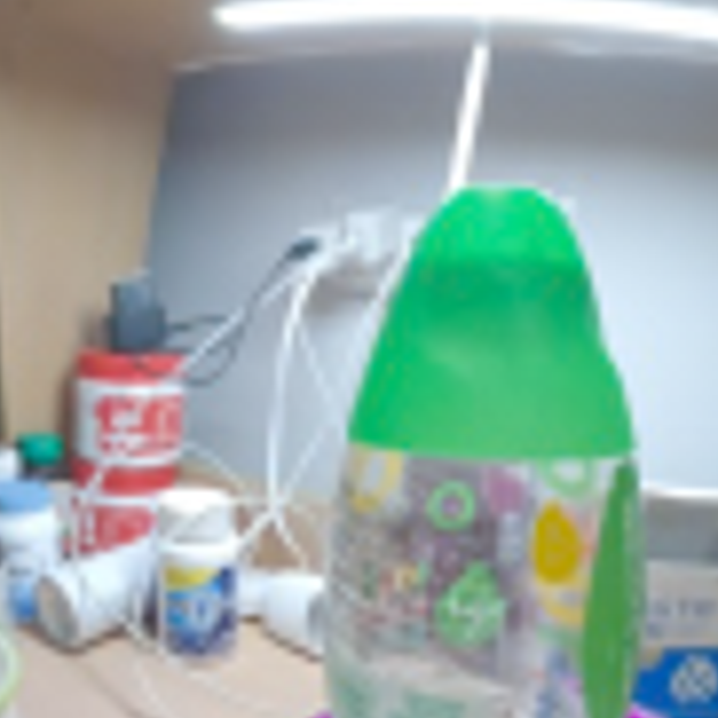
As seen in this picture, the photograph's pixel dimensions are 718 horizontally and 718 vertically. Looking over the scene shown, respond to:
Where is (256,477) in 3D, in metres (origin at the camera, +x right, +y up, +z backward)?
(-0.102, -0.112, -0.660)

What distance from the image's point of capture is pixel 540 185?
584mm

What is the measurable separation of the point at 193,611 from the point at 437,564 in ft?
1.179

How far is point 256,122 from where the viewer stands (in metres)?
0.657

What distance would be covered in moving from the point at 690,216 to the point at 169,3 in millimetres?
447

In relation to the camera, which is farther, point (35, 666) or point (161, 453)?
point (161, 453)

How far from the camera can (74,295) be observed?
0.582 metres

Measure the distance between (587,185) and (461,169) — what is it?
0.232 metres

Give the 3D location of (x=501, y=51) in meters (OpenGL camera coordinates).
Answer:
(0.121, 0.289, -0.589)

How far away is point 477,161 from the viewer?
1.994ft

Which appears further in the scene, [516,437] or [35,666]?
[35,666]

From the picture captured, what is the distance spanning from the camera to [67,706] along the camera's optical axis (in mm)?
346

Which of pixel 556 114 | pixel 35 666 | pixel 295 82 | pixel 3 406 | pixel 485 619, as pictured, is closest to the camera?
pixel 485 619

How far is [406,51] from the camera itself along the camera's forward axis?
0.588 metres

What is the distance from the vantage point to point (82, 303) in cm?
59.2

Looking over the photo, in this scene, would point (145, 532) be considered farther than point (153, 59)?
No

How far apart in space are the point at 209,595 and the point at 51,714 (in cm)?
13.0

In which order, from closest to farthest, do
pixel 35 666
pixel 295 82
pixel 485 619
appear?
pixel 485 619
pixel 35 666
pixel 295 82

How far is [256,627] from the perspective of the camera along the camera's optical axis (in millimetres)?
484

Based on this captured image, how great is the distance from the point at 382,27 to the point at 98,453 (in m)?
0.393

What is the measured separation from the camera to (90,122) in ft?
1.822

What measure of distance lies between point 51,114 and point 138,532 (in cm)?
35.4

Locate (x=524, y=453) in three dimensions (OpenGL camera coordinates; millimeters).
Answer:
(23, -13, -95)
